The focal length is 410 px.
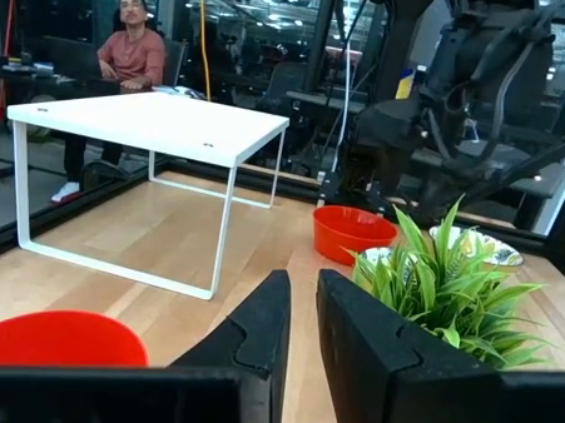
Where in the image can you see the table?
[154, 122]

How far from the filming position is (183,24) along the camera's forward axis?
296.0cm

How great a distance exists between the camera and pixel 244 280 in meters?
0.466

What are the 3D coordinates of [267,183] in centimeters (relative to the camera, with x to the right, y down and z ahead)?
(-3.0, -5.4, 78.5)

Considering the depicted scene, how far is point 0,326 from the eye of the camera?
0.831ft

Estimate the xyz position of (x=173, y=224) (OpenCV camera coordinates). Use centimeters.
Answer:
(-15.6, 1.9, 57.2)

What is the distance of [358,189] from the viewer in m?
0.753

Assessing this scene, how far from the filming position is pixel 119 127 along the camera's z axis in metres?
0.388

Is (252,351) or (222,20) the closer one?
(252,351)

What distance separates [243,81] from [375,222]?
2.811 m

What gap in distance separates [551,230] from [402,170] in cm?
37.6

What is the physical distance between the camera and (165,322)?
1.221 ft

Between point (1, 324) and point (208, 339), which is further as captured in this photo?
point (1, 324)

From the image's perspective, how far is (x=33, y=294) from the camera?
367mm

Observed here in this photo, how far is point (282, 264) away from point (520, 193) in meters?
0.802

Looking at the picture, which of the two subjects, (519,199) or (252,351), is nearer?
(252,351)

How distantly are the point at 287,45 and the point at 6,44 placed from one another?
198.1 centimetres

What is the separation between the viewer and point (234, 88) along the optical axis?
126.49 inches
